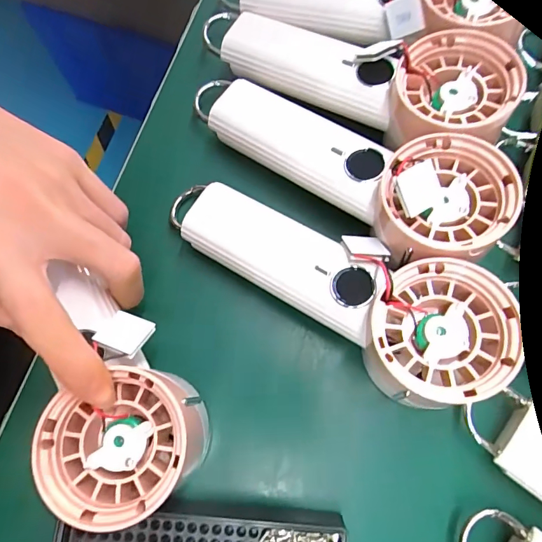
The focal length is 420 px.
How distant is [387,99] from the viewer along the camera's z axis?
23.4 cm

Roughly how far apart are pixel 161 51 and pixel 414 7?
0.787m

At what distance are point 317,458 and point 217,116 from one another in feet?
0.683

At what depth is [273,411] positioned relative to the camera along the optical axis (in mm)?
239

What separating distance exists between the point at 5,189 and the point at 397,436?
0.225 m

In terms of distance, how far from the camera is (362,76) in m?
0.243

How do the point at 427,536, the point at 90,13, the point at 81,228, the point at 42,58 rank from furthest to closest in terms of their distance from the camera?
the point at 42,58 > the point at 90,13 > the point at 427,536 > the point at 81,228

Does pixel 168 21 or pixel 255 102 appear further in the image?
pixel 168 21

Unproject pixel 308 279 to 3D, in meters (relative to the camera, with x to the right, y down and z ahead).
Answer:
(0.019, 0.004, 0.210)

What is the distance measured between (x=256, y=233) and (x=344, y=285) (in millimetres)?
57

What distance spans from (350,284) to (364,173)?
61 mm

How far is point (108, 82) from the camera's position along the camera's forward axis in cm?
109.2

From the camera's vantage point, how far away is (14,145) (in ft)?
0.616

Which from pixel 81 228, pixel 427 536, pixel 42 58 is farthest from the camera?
pixel 42 58

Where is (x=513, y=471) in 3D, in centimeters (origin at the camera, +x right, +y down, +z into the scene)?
(11.7, 9.7, 20.1)

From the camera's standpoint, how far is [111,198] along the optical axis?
0.219m

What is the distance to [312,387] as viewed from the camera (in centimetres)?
23.8

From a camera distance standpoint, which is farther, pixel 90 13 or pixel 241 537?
pixel 90 13

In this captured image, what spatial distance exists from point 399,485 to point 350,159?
17.6cm

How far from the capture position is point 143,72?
0.993m

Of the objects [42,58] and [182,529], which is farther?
[42,58]

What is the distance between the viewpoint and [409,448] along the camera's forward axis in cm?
22.4

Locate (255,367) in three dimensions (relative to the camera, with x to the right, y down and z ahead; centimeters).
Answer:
(-0.9, 5.6, 24.2)
